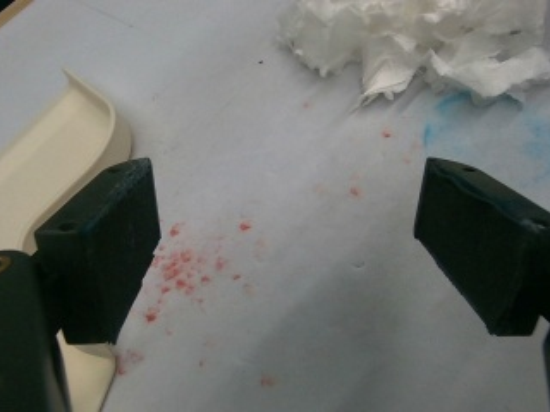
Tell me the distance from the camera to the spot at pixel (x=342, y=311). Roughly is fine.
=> 13 centimeters.
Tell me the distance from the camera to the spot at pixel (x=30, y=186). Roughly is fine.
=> 20 centimeters.
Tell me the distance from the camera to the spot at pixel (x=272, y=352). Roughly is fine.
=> 12 centimeters.
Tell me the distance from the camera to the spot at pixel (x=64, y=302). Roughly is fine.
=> 8 centimeters.
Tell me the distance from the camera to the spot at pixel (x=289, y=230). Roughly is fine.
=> 15 centimeters.
